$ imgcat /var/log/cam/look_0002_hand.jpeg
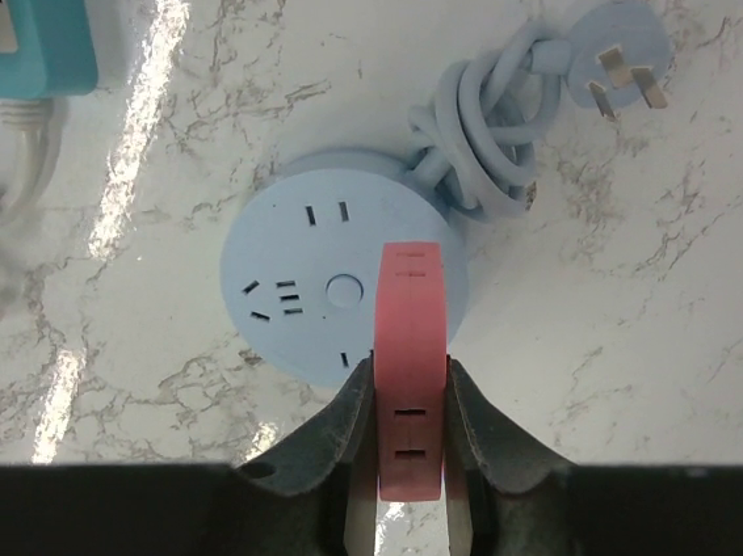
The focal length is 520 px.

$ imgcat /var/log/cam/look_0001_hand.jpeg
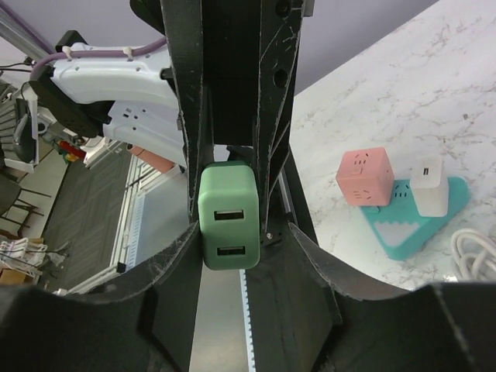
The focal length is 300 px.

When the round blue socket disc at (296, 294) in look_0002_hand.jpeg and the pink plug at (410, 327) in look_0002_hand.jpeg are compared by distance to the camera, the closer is the pink plug.
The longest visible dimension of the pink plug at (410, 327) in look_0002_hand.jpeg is 7 cm.
